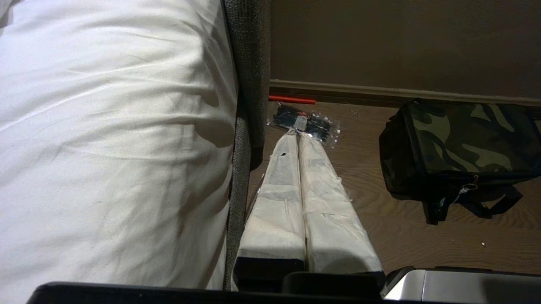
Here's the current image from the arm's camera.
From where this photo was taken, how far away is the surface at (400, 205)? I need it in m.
0.774 m from the camera.

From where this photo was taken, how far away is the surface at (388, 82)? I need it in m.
0.823 m from the camera.

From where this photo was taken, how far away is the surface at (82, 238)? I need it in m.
0.169 m from the camera.

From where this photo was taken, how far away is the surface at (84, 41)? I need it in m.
0.230 m from the camera.

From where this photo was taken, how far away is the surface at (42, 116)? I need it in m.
0.195 m from the camera.

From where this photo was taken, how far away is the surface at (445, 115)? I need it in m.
0.676 m from the camera.

